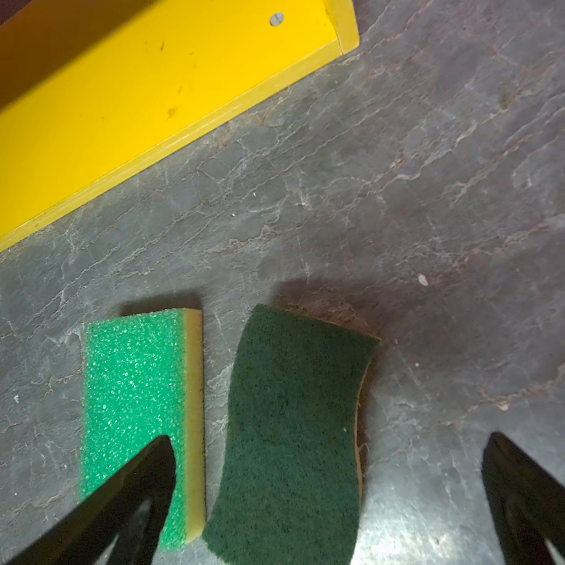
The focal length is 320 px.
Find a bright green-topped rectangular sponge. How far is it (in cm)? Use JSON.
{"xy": [142, 351], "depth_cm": 18.1}
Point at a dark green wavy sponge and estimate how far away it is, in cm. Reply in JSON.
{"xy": [287, 509], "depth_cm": 14.0}
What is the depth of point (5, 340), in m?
0.243
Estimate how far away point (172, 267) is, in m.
0.210
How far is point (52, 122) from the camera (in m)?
0.249
